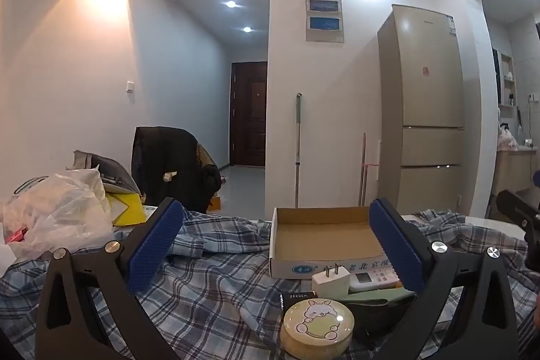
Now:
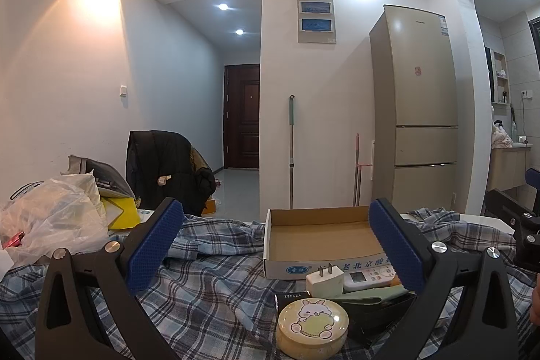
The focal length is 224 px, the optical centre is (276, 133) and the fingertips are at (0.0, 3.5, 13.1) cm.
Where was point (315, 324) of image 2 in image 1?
[320, 325]
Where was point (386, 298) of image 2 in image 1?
[392, 300]
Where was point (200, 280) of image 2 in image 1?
[205, 278]
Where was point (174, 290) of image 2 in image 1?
[179, 288]
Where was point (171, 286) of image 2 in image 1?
[175, 284]
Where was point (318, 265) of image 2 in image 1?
[324, 265]
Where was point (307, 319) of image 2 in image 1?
[313, 319]
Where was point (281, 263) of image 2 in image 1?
[287, 262]
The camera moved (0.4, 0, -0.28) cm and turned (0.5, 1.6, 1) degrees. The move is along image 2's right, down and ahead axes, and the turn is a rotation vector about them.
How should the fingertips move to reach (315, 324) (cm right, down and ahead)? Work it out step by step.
Same point in image 1: (320, 325)
Lens distortion: too large to triangulate
Depth ≈ 14.7 cm
Right of the camera ≈ 3.5 cm
Down from the camera ≈ 17.5 cm
From the fingertips = (right, down, depth) - fingertips = (3.5, 17.5, 14.7) - (0.0, 3.5, 13.1) = (3.5, 14.0, 1.6) cm
Would closing now pinch that exact spot? no
